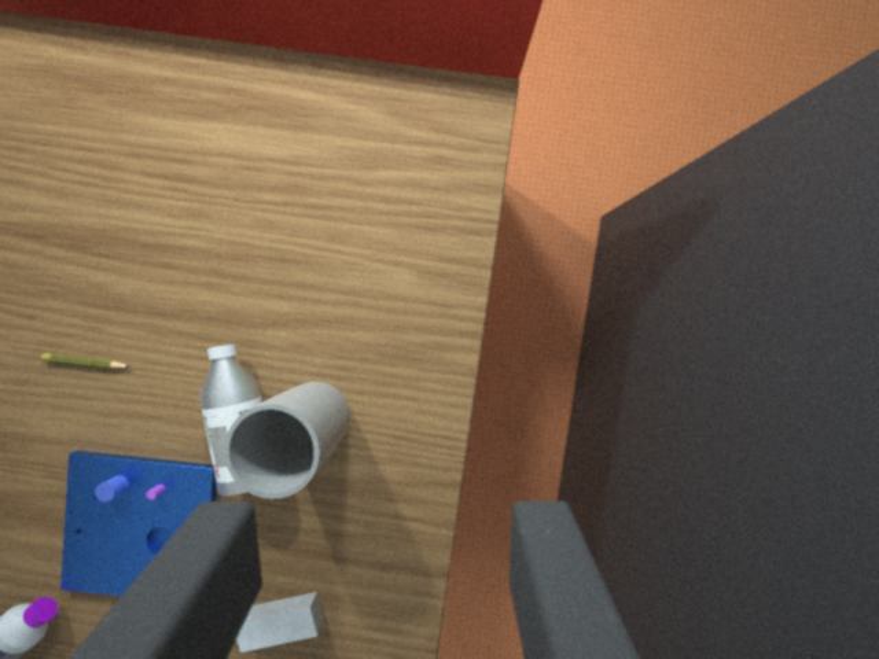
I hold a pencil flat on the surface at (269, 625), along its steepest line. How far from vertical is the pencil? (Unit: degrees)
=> 90
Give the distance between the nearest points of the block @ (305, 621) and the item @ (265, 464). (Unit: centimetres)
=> 18.3
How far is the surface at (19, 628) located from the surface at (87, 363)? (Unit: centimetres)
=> 32.2
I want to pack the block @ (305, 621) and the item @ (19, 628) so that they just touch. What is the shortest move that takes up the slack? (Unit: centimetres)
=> 22.5
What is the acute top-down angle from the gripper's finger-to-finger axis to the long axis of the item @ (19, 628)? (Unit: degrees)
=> 39
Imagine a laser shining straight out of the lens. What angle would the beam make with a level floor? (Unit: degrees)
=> 87
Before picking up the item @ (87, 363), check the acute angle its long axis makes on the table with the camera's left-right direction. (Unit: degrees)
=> 6
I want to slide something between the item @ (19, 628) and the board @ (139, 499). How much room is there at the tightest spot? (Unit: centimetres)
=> 1.7
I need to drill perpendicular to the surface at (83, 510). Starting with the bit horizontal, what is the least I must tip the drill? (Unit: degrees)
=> 90
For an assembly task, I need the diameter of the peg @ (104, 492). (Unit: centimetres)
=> 2.3
